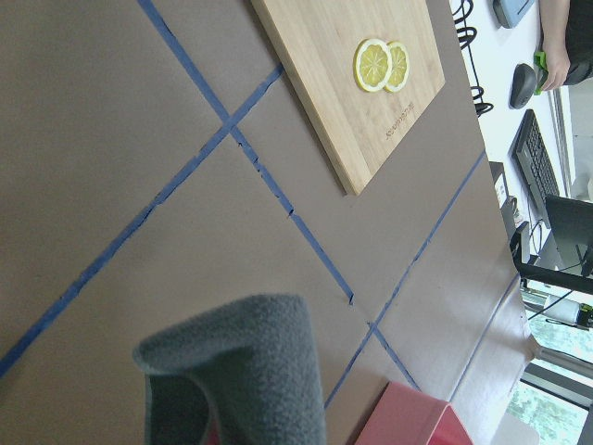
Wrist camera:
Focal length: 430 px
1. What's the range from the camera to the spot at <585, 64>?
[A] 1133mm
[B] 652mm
A
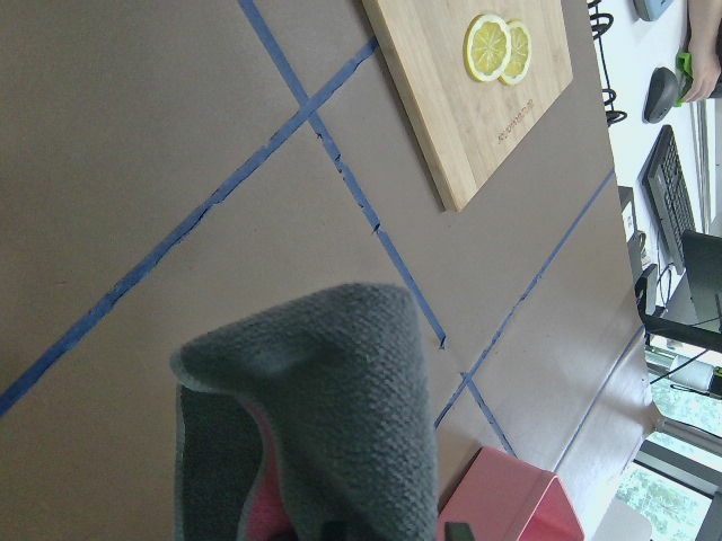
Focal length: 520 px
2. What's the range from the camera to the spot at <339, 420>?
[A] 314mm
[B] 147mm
B
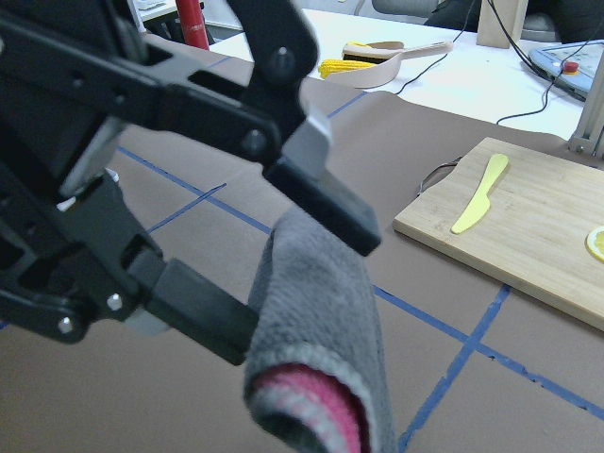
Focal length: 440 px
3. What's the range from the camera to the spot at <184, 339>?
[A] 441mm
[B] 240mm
A
